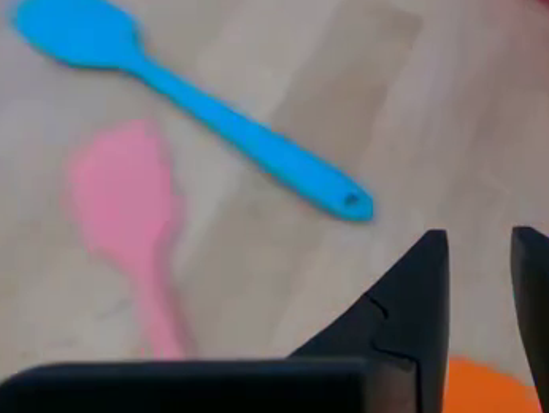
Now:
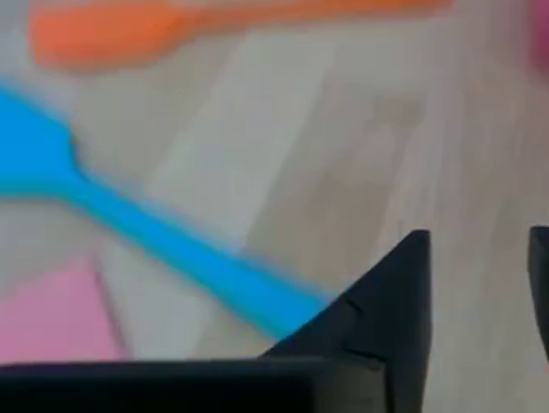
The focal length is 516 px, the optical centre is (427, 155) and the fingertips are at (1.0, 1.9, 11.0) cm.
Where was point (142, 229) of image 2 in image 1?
[190, 100]
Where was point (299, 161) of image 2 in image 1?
[317, 61]
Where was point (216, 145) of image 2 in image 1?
[249, 43]
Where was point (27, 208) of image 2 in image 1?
[102, 79]
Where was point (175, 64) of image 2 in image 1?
out of view
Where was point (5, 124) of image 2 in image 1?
[85, 14]
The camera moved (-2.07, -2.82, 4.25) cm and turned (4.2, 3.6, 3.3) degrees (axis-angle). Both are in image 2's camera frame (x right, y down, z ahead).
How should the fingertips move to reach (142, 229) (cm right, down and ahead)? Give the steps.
Match in image 1: (190, 100)
Lens distortion: small
Without the rotation = (190, 100) rotated by (-4.2, -3.6, -3.3) degrees = (149, 152)
Shift in y = 152 - 229 = -77 px
Pixels from centre = 152 - 155 = -3 px
Depth = (focal length * move down - pixels from centre * move ahead) / shift = (516 * (-2.82) - (-3) * 4.25) / (-77) = (-1455.12 - (-12.75)) / (-77) = -1442.37 / (-77) = 18.7 cm
Right of the camera = (x - centre x) * depth / focal length = (142 - 427) * 18.7 / 516 = -10.3 cm
Down from the camera = (y - centre y) * depth / focal length = (229 - 155) * 18.7 / 516 = 2.7 cm
Offset = (right, down, depth) - fingertips = (-10.3, 2.7, 18.7) - (1.0, 1.9, 11.0) = (-11.3, 0.8, 7.7) cm
Between the fingers? no
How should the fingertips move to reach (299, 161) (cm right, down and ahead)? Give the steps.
Match in image 1: (317, 61)
Lens distortion: small
Without the rotation = (317, 61) rotated by (-4.2, -3.6, -3.3) degrees = (280, 106)
Shift in y = 106 - 161 = -55 px
Pixels from centre = 106 - 155 = -49 px
Depth = (focal length * move down - pixels from centre * move ahead) / shift = (516 * (-2.82) - (-49) * 4.25) / (-55) = (-1455.12 - (-208.25)) / (-55) = -1246.87 / (-55) = 22.7 cm
Right of the camera = (x - centre x) * depth / focal length = (299 - 427) * 22.7 / 516 = -5.6 cm
Down from the camera = (y - centre y) * depth / focal length = (161 - 155) * 22.7 / 516 = 0.3 cm
Offset = (right, down, depth) - fingertips = (-5.6, 0.3, 22.7) - (1.0, 1.9, 11.0) = (-6.6, -1.6, 11.7) cm
Between the fingers? no
